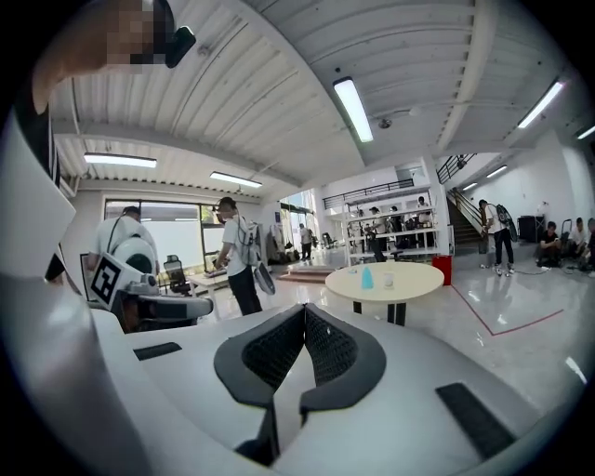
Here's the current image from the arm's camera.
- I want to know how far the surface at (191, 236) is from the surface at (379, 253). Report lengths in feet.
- The estimated distance from the surface at (379, 253) to the surface at (191, 236) is 15.4 feet.
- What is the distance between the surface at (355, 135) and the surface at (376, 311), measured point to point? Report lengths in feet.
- From the surface at (355, 135) to the surface at (376, 311) it is 9.6 feet.
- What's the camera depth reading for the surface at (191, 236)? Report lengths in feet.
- In camera coordinates, the surface at (191, 236) has a depth of 11.2 feet.
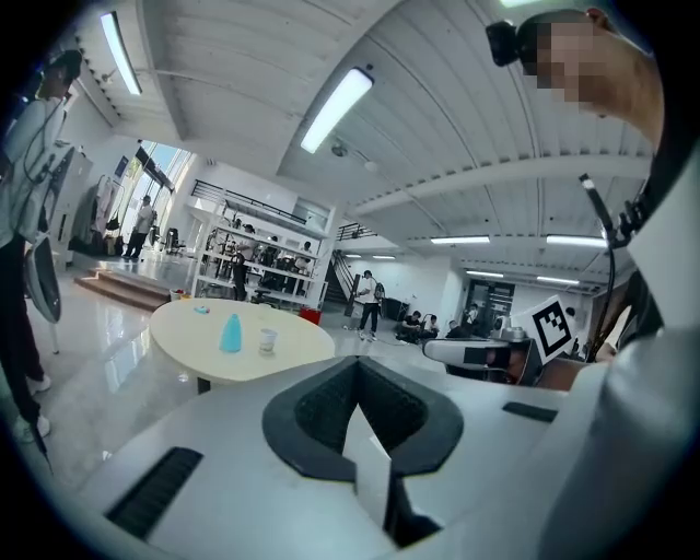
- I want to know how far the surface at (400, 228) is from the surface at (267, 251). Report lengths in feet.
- The estimated distance from the surface at (267, 251) to the surface at (400, 228) is 10.7 feet.
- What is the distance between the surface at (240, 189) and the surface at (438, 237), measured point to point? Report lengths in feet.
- From the surface at (240, 189) to the surface at (438, 237) it is 27.3 feet.
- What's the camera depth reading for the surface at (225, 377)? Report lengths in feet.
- In camera coordinates, the surface at (225, 377) has a depth of 1.2 feet.
